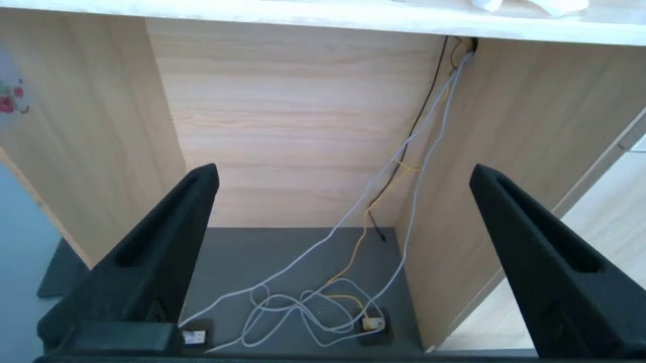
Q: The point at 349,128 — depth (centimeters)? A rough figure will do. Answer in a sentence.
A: From the viewpoint of this photo, the point at 349,128 is 94cm away.
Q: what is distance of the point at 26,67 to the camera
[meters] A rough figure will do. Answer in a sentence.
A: The point at 26,67 sits 0.42m from the camera.
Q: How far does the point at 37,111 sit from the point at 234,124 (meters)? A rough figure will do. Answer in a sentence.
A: The point at 234,124 and the point at 37,111 are 0.49m apart.
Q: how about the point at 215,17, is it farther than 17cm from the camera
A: Yep
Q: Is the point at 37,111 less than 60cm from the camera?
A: Yep
